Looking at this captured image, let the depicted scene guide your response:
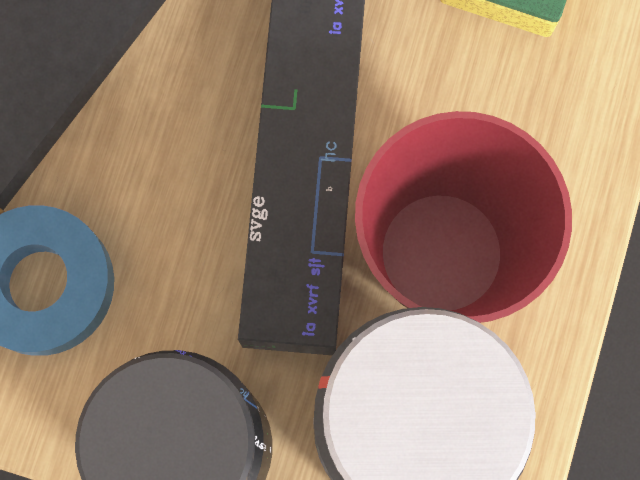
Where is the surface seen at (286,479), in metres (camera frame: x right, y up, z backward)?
(-0.016, -0.113, -0.550)

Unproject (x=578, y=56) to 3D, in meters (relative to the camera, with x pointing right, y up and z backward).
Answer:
(0.131, 0.093, -0.590)

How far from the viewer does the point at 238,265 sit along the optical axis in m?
0.569

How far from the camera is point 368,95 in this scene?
586 millimetres

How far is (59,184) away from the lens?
22.69 inches

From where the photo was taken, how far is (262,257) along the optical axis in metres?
0.531

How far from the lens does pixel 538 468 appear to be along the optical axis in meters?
0.551

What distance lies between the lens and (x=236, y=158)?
1.901 ft

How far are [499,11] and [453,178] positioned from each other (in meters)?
0.093

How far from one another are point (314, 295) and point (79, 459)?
0.467ft

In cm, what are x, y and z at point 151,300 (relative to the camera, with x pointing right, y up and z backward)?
(-8.2, -2.9, -56.6)

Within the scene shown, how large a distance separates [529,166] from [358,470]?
169 millimetres

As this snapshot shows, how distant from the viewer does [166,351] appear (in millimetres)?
455

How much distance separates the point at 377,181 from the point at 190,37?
0.149m

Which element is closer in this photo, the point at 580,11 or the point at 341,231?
the point at 341,231

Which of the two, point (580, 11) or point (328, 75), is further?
point (580, 11)

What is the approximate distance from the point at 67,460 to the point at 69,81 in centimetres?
18.3

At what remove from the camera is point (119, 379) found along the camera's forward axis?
434 millimetres

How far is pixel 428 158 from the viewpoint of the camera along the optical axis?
1.726 ft

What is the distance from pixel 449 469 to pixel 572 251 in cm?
20.3
